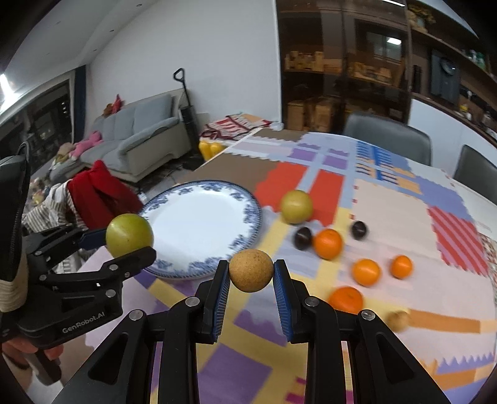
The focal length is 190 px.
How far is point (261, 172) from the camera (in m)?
0.409
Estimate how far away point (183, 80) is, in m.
1.404
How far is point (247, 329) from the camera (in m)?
0.173
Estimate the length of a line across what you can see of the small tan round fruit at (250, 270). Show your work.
Real size: about 2.6 cm
Opposite edges: (248, 249), (254, 292)
Size in pixels = sqrt((254 - 248)^2 + (292 - 249)^2) = 43 px
